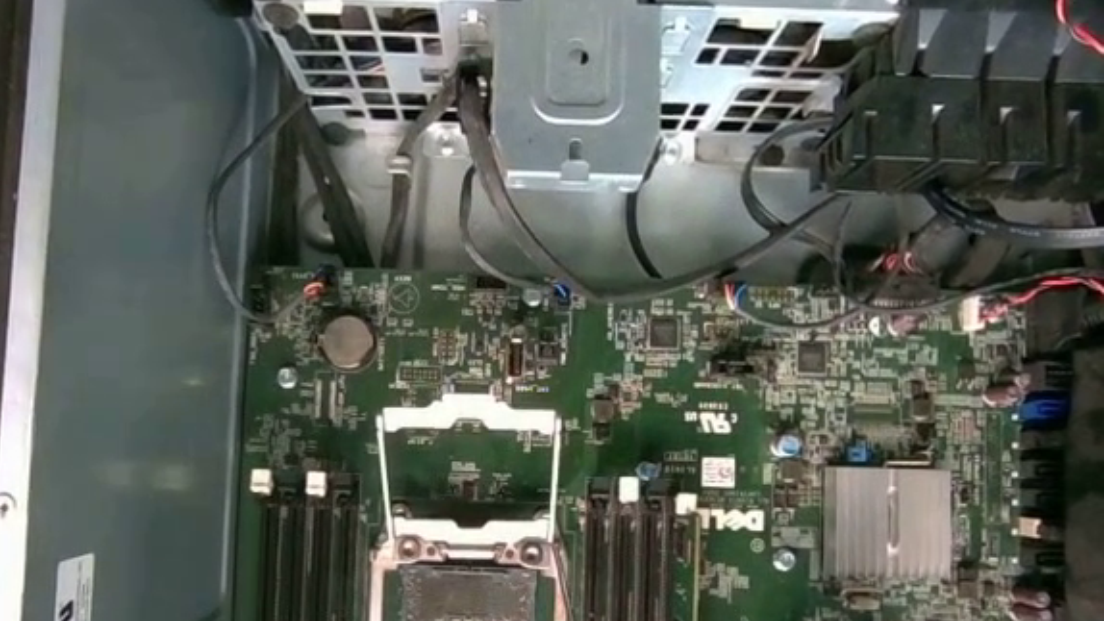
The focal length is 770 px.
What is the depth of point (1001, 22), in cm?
22.2
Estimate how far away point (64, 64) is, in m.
0.156
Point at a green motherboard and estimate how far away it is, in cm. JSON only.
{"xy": [726, 447], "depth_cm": 29.5}
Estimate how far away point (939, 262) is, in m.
0.296
